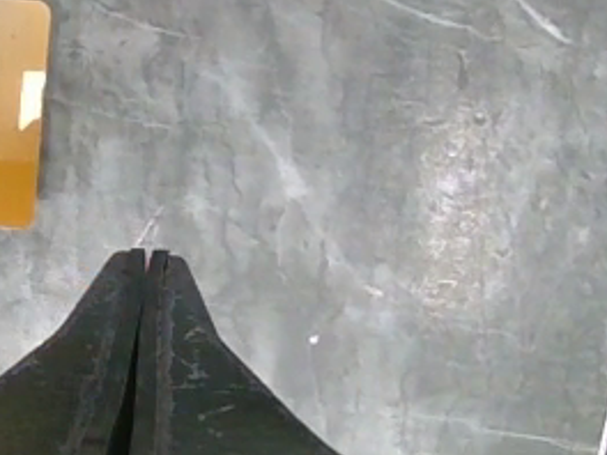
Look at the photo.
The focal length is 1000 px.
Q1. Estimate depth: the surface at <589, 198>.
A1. 263 mm

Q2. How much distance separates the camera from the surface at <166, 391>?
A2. 91 mm

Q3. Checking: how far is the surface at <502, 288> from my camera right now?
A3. 265 mm

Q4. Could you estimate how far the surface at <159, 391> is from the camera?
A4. 91 mm

